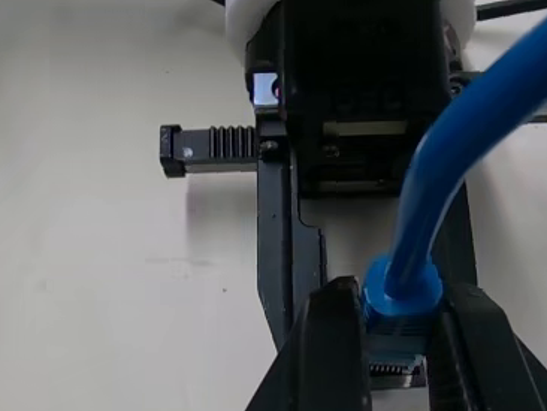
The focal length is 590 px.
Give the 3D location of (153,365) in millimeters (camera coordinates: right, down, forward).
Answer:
(-30, 41, 151)

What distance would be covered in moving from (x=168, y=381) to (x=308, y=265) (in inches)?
2.13

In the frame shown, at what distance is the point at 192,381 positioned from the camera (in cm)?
14.7

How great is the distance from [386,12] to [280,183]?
0.042 m

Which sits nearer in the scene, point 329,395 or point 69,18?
point 329,395

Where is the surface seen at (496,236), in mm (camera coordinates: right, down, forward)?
(66, 9, 168)

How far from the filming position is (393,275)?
0.078 meters

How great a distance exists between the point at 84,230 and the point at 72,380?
4.5 cm

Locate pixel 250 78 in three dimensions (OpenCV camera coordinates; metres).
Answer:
(-0.005, -0.029, 0.137)

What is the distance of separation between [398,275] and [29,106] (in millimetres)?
167

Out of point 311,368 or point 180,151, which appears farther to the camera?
point 180,151

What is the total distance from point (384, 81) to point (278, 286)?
0.048 m

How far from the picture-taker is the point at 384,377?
0.318 ft

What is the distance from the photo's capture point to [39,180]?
0.187 meters

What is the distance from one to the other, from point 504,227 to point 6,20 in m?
0.193

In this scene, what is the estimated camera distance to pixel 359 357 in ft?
0.229

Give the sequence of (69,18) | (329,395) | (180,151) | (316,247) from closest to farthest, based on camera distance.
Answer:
1. (329,395)
2. (316,247)
3. (180,151)
4. (69,18)

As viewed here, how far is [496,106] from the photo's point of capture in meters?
0.055

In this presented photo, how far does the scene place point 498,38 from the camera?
215 mm

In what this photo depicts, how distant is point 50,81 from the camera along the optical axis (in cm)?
21.2

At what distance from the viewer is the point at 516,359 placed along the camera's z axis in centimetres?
6.9

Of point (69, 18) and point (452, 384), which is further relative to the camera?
point (69, 18)

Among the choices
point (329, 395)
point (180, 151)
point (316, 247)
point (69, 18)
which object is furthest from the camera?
point (69, 18)
